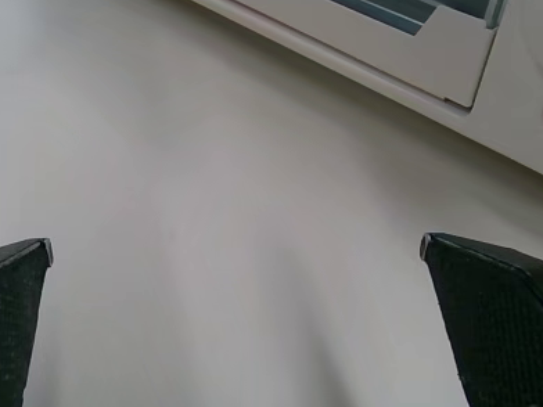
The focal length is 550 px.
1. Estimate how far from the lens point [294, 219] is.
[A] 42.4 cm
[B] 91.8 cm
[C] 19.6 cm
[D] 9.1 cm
[C] 19.6 cm
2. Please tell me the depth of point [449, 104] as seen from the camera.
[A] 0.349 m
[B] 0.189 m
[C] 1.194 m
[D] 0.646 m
[B] 0.189 m
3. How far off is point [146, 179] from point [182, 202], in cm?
2.0 cm
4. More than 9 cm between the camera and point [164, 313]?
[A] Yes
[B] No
[A] Yes
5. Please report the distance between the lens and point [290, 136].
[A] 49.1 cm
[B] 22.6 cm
[B] 22.6 cm
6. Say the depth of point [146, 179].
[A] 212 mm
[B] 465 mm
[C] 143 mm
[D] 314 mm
[A] 212 mm
